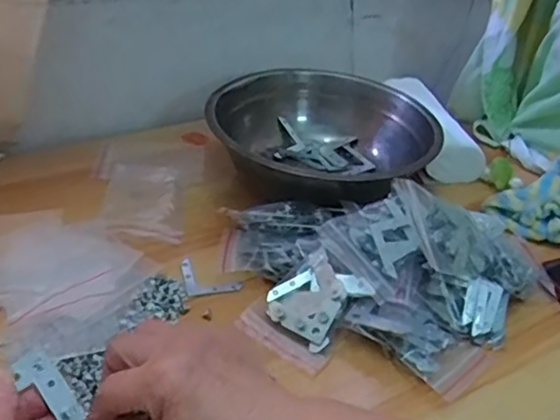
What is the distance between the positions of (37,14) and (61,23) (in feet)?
0.24

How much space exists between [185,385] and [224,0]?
462mm

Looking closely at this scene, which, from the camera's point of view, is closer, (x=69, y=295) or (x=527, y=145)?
(x=69, y=295)

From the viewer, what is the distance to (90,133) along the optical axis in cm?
65.0

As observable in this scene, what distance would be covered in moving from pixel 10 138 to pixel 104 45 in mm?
125

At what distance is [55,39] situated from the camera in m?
0.58

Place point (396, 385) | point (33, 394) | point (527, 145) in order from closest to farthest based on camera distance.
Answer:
1. point (33, 394)
2. point (396, 385)
3. point (527, 145)

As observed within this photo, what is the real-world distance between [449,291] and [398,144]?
0.646 ft

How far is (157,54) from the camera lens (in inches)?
25.02

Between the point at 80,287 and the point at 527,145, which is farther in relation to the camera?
the point at 527,145

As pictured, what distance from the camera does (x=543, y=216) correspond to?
54.8 centimetres

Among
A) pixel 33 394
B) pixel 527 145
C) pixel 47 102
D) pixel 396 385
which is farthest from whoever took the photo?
pixel 527 145

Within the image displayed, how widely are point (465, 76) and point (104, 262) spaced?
0.46 metres

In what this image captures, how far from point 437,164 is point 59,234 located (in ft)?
1.17

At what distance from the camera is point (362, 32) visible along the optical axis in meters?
0.75

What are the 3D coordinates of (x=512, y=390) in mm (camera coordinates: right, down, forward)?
(156, 121, 417)

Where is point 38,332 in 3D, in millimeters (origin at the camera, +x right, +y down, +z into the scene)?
(-158, 80, 412)

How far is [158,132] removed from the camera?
665 millimetres

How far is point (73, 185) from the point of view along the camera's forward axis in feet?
1.83

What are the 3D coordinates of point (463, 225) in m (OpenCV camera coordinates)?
(0.134, 0.011, 0.454)

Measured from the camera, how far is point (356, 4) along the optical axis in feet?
2.39

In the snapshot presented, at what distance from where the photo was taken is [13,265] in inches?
17.70

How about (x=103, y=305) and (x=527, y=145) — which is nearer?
(x=103, y=305)
